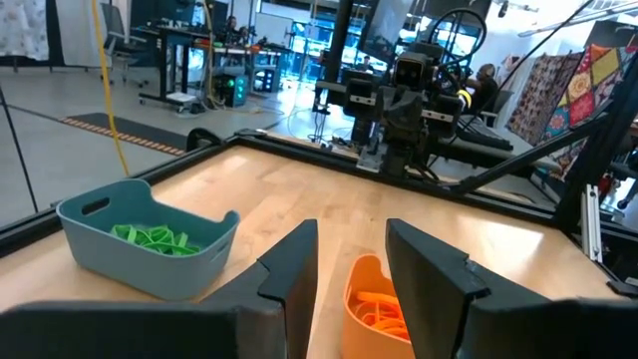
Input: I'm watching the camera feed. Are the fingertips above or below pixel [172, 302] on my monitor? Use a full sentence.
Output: The fingertips appear above pixel [172, 302] in the frame.
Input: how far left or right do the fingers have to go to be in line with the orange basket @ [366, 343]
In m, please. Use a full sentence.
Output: The arm's lateral step to align the jaws with the orange basket @ [366, 343] is 0.02 m to the right.
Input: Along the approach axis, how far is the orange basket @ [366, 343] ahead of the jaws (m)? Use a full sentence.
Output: Depth-wise, along the approach, the orange basket @ [366, 343] lies in front of the fingers by 0.09 m.
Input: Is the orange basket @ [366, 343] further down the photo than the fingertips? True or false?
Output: True.
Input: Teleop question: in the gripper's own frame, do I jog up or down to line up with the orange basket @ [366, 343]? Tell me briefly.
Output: Go down.
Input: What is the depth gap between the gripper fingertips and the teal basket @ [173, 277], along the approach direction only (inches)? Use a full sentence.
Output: The forward offset of the teal basket @ [173, 277] from the gripper's fingertips along the approach axis is 5 in.
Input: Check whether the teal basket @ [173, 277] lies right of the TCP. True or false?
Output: False
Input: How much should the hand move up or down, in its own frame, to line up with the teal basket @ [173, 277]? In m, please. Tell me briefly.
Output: It's 0.11 m down in the gripper's frame.
